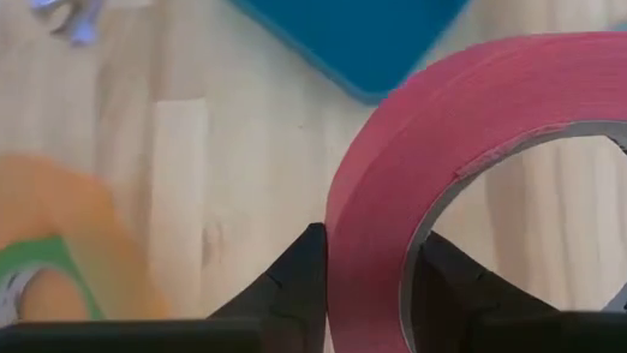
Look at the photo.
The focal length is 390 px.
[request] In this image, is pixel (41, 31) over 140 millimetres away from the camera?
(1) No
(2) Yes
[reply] 2
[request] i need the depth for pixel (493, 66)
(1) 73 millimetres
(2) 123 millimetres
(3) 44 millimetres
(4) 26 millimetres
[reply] 1
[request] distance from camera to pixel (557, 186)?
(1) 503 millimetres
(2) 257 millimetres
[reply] 2
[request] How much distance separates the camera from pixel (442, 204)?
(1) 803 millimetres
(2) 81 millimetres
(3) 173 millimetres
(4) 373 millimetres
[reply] 2
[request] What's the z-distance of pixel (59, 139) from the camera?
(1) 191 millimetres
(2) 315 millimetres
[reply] 2
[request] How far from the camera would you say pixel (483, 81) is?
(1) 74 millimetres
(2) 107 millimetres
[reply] 1
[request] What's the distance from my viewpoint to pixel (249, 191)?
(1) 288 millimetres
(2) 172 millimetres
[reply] 1
